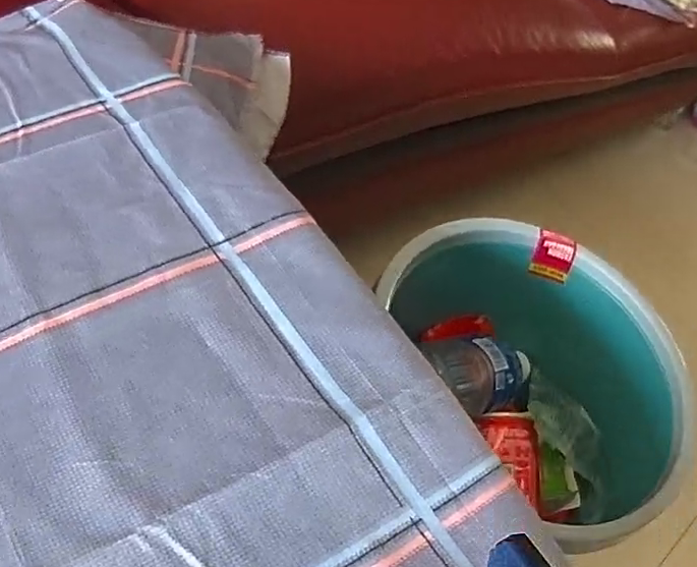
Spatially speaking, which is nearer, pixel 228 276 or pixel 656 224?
pixel 228 276

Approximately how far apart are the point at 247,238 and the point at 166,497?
0.14 meters

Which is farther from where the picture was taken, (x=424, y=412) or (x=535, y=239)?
(x=535, y=239)

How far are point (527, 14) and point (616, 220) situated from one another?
0.57 m

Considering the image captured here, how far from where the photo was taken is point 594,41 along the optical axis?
89.0cm

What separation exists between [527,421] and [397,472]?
197 mm

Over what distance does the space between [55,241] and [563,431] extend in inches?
14.19

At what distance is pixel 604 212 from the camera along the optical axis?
1246 mm

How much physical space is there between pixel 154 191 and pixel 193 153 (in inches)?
1.54

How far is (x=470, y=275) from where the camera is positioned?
467 millimetres

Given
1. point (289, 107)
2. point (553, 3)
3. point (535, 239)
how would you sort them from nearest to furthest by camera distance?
point (535, 239), point (289, 107), point (553, 3)

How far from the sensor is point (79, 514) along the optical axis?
0.20 meters

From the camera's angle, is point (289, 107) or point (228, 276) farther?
point (289, 107)

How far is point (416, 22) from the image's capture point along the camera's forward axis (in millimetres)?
707

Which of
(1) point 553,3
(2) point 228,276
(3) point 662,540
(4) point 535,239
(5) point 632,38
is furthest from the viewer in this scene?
(5) point 632,38

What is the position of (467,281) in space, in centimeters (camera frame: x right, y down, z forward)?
(9.0, -0.3, 47.0)

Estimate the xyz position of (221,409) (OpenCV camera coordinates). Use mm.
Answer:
(-51, 51, 246)

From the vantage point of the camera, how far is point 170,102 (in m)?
0.38

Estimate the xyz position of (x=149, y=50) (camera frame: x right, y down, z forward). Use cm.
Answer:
(-13.6, -17.3, 41.7)

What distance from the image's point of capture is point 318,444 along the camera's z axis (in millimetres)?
244

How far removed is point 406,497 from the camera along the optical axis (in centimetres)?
24.0

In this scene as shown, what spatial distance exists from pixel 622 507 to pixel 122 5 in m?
0.68

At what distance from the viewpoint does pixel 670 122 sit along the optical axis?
166.6 cm
